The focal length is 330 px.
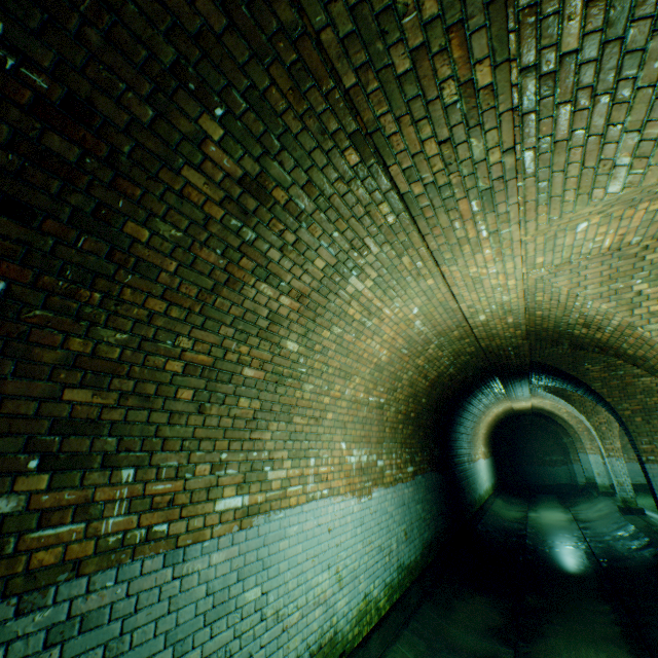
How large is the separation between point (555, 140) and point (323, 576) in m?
4.61

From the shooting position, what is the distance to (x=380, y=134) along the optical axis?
210 cm

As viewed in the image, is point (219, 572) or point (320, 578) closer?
point (219, 572)

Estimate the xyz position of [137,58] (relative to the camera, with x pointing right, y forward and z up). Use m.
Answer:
(-0.89, 1.52, 1.25)

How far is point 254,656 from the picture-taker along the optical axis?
106 inches

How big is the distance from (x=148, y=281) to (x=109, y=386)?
701mm

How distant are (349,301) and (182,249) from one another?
1.93 metres

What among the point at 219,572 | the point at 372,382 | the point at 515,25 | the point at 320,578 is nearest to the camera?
the point at 515,25

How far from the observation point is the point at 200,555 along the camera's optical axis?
2473 mm

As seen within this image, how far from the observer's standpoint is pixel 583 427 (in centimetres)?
1628

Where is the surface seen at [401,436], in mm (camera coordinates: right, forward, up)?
(1460, 6629, -2165)

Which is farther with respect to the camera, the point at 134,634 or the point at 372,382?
the point at 372,382

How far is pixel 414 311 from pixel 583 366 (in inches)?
248

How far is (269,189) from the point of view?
2.29 m

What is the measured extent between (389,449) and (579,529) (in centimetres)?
1069

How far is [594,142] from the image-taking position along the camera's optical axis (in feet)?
7.27

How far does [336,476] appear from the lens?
14.2 feet

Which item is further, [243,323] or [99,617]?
[243,323]

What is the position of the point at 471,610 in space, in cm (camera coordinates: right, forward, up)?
(250, 579, -494)

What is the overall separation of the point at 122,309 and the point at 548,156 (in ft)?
10.3

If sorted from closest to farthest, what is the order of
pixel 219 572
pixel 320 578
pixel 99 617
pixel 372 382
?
pixel 99 617, pixel 219 572, pixel 320 578, pixel 372 382

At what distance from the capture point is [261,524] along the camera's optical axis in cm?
305

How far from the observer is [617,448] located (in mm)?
11922
